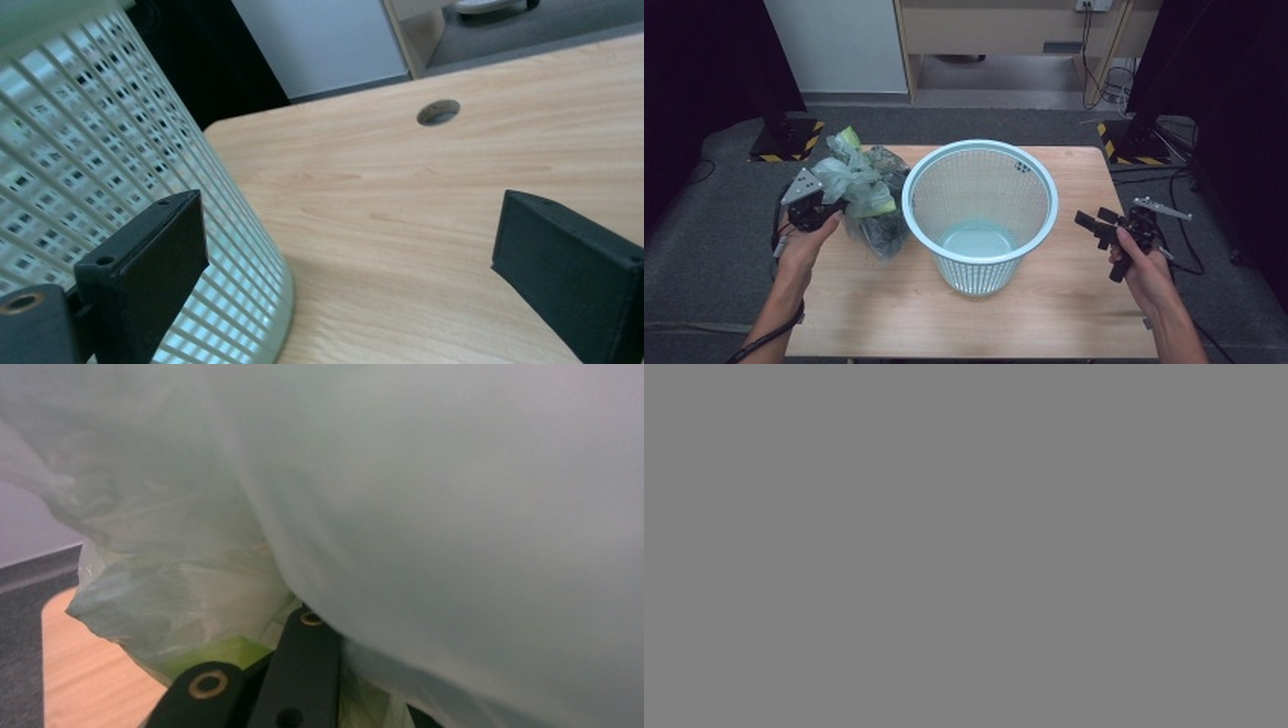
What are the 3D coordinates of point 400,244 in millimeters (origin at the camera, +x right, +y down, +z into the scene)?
(67, 54, 280)

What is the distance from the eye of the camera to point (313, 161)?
0.437m

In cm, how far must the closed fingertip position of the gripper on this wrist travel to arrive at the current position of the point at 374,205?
22.0

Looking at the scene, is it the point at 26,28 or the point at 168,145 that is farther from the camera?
the point at 168,145

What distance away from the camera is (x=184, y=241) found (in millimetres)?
83

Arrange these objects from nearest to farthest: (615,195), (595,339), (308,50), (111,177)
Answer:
1. (595,339)
2. (111,177)
3. (615,195)
4. (308,50)

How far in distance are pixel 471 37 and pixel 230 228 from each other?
1.857 meters

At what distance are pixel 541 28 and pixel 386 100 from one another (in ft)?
4.752

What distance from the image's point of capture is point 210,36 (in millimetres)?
1521

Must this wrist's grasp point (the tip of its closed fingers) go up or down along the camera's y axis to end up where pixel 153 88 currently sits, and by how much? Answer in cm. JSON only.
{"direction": "up", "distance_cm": 5.8}

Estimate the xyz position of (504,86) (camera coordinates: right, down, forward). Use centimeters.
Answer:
(20.1, -10.5, 35.9)

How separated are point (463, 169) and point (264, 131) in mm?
371

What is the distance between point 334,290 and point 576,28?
1.639m

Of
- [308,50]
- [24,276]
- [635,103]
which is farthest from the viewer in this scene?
[308,50]

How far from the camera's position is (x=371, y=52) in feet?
5.295

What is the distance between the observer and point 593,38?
1240mm

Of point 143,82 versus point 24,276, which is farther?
point 143,82

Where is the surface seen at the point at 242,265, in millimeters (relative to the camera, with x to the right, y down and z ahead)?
(-55, 59, 229)

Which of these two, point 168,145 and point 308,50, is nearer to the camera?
point 168,145

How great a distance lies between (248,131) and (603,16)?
5.055 feet

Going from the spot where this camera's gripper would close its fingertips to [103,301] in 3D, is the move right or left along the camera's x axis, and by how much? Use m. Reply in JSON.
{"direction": "left", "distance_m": 0.049}

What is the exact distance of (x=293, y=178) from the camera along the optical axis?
0.431m

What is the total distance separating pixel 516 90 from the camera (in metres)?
0.344

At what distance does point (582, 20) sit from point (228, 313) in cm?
176.9

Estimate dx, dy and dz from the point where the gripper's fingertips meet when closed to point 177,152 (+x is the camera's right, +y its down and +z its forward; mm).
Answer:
(-92, -23, 78)

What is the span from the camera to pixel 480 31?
1692 millimetres

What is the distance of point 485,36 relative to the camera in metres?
1.639
